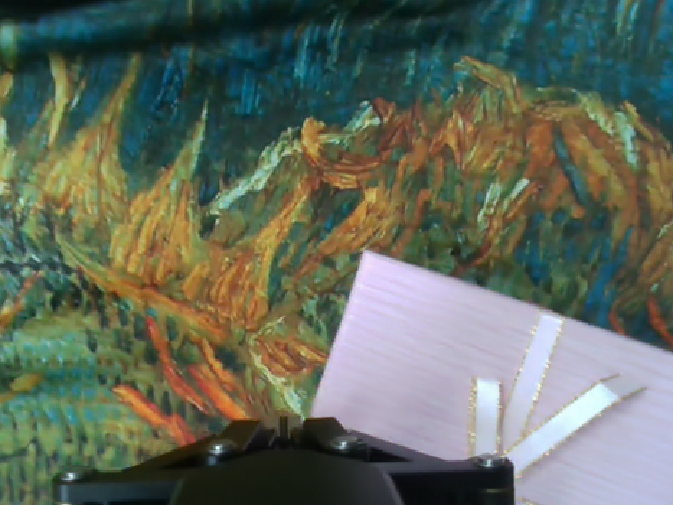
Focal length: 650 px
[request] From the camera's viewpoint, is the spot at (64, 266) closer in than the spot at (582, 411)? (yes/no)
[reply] No
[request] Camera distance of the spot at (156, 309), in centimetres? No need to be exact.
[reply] Maybe 32 centimetres.
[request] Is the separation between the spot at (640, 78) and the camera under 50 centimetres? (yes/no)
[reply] Yes
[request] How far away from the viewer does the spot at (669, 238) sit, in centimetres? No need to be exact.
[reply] Approximately 35 centimetres.
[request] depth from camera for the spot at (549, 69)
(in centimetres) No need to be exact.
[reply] The camera is 34 centimetres from the spot at (549, 69).
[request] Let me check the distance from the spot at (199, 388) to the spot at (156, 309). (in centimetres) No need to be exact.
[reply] It's about 4 centimetres.
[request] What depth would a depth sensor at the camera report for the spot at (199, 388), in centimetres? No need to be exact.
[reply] 32 centimetres.
